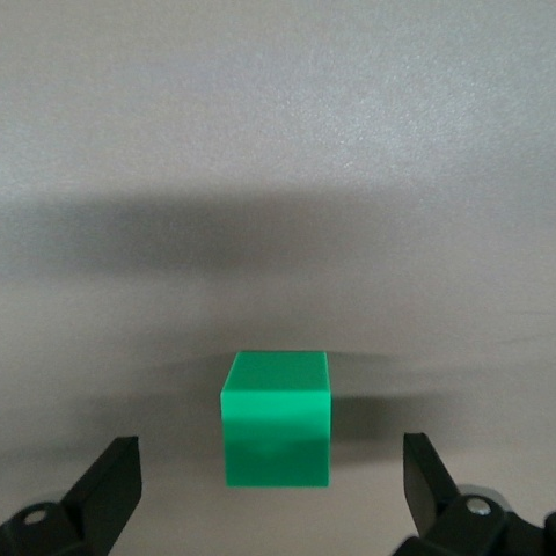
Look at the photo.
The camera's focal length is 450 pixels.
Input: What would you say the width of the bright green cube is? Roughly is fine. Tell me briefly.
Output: The estimated width of the bright green cube is 35 mm.
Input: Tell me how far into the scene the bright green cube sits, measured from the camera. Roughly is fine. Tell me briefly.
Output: The bright green cube sits 144 mm from the camera.
